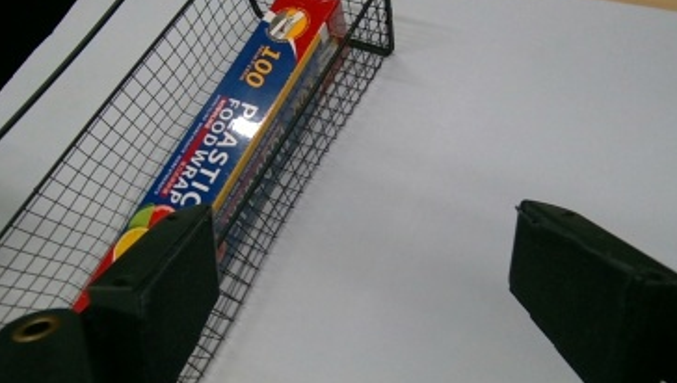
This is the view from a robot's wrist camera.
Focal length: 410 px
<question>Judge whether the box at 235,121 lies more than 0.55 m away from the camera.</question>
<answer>no</answer>
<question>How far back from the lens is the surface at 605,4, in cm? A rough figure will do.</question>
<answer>roughly 33 cm</answer>
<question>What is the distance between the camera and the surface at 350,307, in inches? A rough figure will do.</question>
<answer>roughly 11 in</answer>
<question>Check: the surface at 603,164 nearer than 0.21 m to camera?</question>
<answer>no</answer>
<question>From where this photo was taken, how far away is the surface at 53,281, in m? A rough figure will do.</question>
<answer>roughly 0.32 m</answer>
